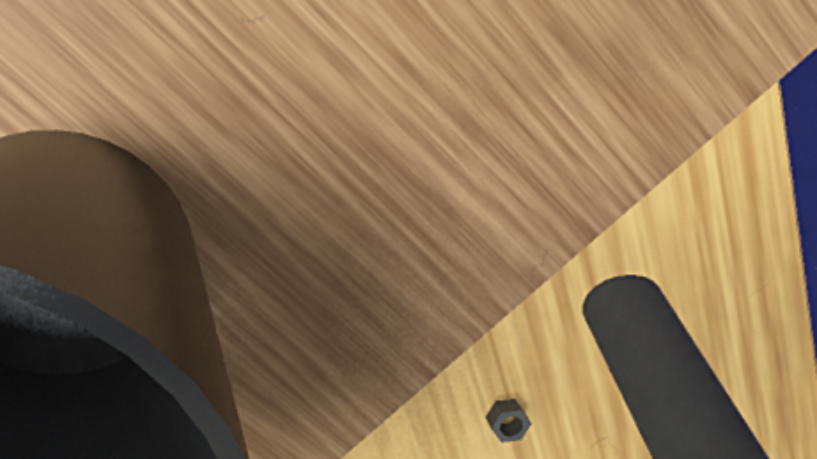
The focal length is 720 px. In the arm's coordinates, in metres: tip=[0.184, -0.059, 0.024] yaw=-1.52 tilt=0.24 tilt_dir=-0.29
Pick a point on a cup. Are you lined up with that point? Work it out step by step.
Cup: at (6, 378)
Spot straight below the gripper: (232, 175)
Gap right in the picture ≈ -0.054 m
Gap up in the picture ≈ -0.045 m
Picture right, in the arm's axes = (cos(yaw), sin(yaw)) = (cos(-1.52), sin(-1.52)) = (0.051, -0.999)
Picture up, in the arm's axes = (-sin(yaw), cos(yaw)) = (0.999, 0.051)
Move = gap right × picture right + gap up × picture up = -0.054 × (0.051, -0.999) + (-0.045) × (0.999, 0.051) = (-0.048, 0.052) m
Goal = tip + move = (0.184, -0.059) + (-0.048, 0.052) = (0.136, -0.007) m
Distance to move = √((-0.048)² + 0.052²) = 0.071 m
Lined up (within 0.02 m)? 0.071 ≥ 0.02, so no
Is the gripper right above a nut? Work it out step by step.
Nut: at (511, 427)
Spot straight below the gripper: (232, 175)
Gap right in the picture ≈ 0.073 m
Gap up in the picture ≈ -0.075 m
Picture right, in the arm's axes = (cos(yaw), sin(yaw)) = (cos(-1.52), sin(-1.52)) = (0.051, -0.999)
Picture up, in the arm's axes = (-sin(yaw), cos(yaw)) = (0.999, 0.051)
Move = gap right × picture right + gap up × picture up = 0.073 × (0.051, -0.999) + (-0.075) × (0.999, 0.051) = (-0.071, -0.077) m
Goal = tip + move = (0.184, -0.059) + (-0.071, -0.077) = (0.113, -0.136) m
Distance to move = √((-0.071)² + (-0.077)²) = 0.105 m
Lined up (within 0.02 m)? 0.105 ≥ 0.02, so no
